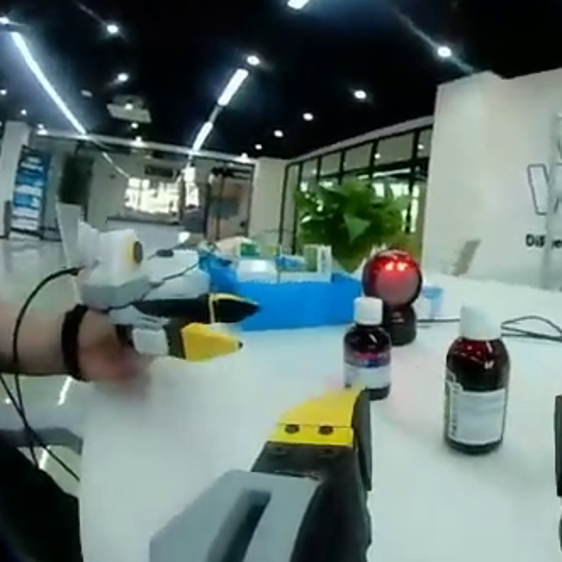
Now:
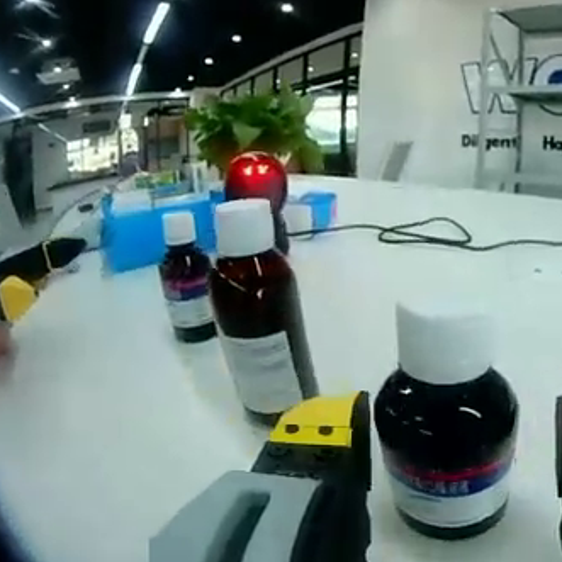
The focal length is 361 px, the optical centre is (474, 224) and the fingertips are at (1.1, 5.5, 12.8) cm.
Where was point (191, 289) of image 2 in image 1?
[376, 361]
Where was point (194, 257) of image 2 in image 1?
[376, 336]
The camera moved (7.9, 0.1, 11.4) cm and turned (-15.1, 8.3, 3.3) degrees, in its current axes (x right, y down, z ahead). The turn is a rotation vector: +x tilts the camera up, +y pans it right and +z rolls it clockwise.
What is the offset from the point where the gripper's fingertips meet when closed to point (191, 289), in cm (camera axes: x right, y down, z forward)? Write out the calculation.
Same point in image 1: (376, 361)
Lens distortion: too large to triangulate
Depth by eye ≈ 20.4 cm
Right of the camera ≈ -21.1 cm
Down from the camera ≈ 4.8 cm
Offset = (right, down, depth) − fingertips = (-21.1, 4.8, 20.4) − (1.1, 5.5, 12.8) = (-22.2, -0.7, 7.6) cm
Is that point where the fingertips would close? no
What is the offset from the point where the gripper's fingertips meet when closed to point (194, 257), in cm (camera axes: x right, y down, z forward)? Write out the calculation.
Same point in image 1: (376, 336)
Lens distortion: too large to triangulate
Depth by eye ≈ 21.2 cm
Right of the camera ≈ -21.2 cm
Down from the camera ≈ 2.5 cm
Offset = (right, down, depth) − fingertips = (-21.2, 2.5, 21.2) − (1.1, 5.5, 12.8) = (-22.3, -3.0, 8.4) cm
Is that point where the fingertips would close? no
